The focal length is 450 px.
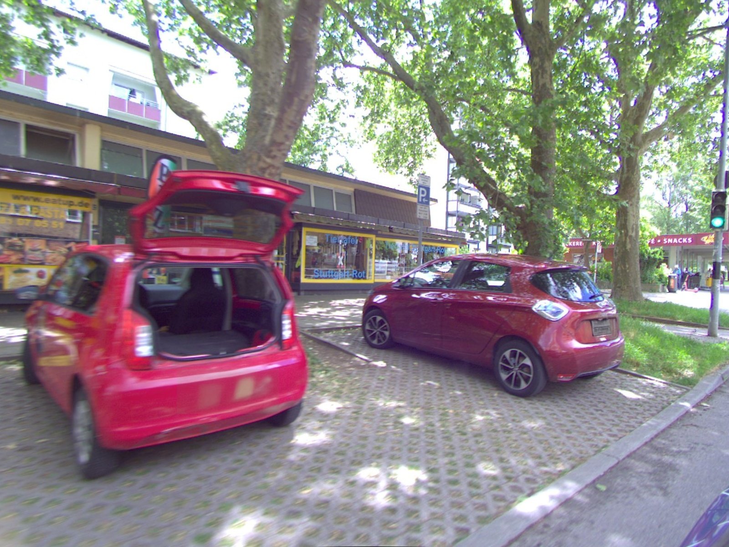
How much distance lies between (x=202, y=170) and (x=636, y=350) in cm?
669

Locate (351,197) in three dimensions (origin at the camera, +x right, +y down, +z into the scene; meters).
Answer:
(-0.46, -2.74, 16.95)

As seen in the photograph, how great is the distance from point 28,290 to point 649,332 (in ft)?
27.9

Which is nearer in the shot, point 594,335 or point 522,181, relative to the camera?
point 594,335

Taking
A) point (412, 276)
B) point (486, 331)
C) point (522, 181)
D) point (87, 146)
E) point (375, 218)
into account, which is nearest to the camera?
point (486, 331)

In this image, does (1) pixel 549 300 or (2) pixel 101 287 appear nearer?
(2) pixel 101 287

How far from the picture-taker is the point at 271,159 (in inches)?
239

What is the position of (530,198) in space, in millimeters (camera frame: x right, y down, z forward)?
(3219, -1398, 8678)

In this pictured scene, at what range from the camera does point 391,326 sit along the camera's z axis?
6910mm

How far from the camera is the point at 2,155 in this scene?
30.6 feet

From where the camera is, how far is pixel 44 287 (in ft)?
14.1

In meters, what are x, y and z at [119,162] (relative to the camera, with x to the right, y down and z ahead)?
(-5.87, -2.56, 10.95)

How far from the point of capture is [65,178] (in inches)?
355

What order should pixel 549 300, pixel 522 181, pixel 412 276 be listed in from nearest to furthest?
1. pixel 549 300
2. pixel 412 276
3. pixel 522 181

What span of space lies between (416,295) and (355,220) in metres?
8.52

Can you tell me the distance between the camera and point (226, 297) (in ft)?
14.3

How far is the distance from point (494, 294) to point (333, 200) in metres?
11.4

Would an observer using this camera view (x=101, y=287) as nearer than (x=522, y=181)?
Yes

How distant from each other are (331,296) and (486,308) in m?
9.01

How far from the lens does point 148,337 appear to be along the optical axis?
3.84m

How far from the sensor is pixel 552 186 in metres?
8.97

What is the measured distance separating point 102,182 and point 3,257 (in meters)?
2.25

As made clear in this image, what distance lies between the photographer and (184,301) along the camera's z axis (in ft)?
13.4
